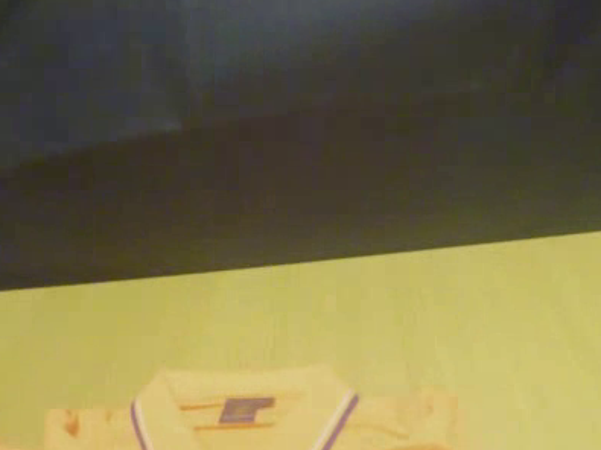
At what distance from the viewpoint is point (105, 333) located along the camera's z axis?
445 mm

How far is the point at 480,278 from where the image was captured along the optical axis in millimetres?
439

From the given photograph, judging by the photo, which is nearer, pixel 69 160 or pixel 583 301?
pixel 583 301

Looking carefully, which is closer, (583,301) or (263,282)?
(583,301)

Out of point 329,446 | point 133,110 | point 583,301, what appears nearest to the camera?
point 329,446

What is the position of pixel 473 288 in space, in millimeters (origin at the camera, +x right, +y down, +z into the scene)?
(161, 66, 427)

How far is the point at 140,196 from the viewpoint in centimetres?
49.7

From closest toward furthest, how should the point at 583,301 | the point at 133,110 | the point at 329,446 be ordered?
the point at 329,446, the point at 583,301, the point at 133,110

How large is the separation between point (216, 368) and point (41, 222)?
310 mm

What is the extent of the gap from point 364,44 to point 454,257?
0.256 meters

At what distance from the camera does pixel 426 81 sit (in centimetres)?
41.8

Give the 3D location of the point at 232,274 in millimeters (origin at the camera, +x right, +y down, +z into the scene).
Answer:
(-74, 58, 512)

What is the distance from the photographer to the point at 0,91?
0.450 metres

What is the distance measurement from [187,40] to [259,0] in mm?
77

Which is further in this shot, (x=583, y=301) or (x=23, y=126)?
(x=23, y=126)

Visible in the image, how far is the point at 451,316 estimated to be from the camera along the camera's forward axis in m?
0.396

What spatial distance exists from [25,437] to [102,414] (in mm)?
82

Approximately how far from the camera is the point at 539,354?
1.090 ft

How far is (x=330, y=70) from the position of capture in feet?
1.385

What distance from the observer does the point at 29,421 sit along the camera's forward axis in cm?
34.0

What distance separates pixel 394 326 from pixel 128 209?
31.1 centimetres

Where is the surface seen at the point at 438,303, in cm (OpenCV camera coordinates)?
(12.3, 7.9, 41.5)

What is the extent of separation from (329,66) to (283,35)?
0.174 feet
